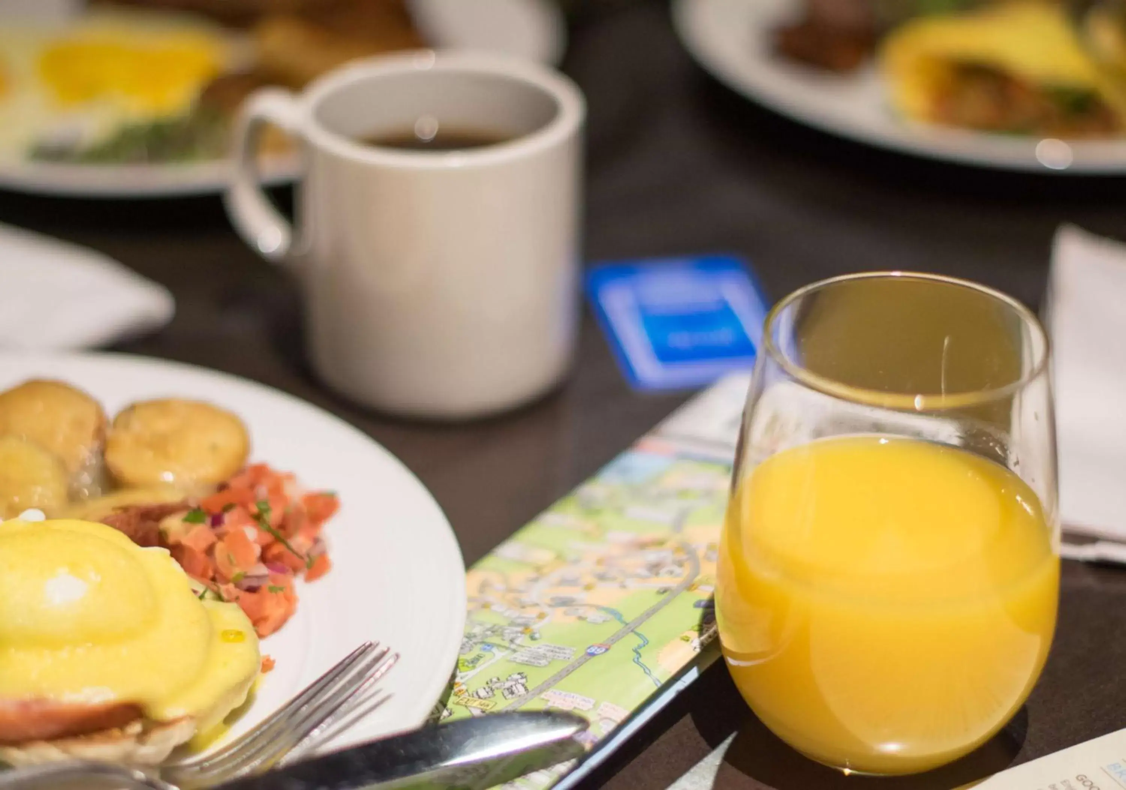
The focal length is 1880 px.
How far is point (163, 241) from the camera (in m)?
0.682
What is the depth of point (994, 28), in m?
0.842
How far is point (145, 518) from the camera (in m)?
0.452
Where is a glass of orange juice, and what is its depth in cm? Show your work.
Pixel: (892, 522)
Edge pixels: (872, 772), (912, 276)
Apparent size = sqrt((912 - 872)**2 + (772 - 276)**2) = 498 px
Real size ~ 11.0 cm
Distance = focal length * real size / apparent size = 1880 * 11.0 / 498 = 41.5 cm
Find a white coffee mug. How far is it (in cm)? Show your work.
Pixel: (429, 230)
Edge pixels: (372, 61), (490, 412)
Apparent size = sqrt((490 - 372)**2 + (412 - 61)**2) = 370 px
Real size ~ 11.1 cm
Distance = focal length * real size / apparent size = 1880 * 11.1 / 370 = 56.4 cm
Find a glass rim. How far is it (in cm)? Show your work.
Pixel: (904, 398)
Edge pixels: (762, 342), (1048, 356)
Apparent size = sqrt((1048 - 762)**2 + (356 - 342)**2) = 286 px
Real size ~ 6.1 cm
Distance = focal length * real size / apparent size = 1880 * 6.1 / 286 = 40.1 cm
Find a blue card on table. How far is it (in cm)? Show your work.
Pixel: (679, 319)
Edge pixels: (593, 307), (760, 325)
Apparent size = sqrt((760 - 593)**2 + (325 - 307)**2) = 168 px
Real size ~ 5.7 cm
Distance = focal length * real size / apparent size = 1880 * 5.7 / 168 = 63.8 cm
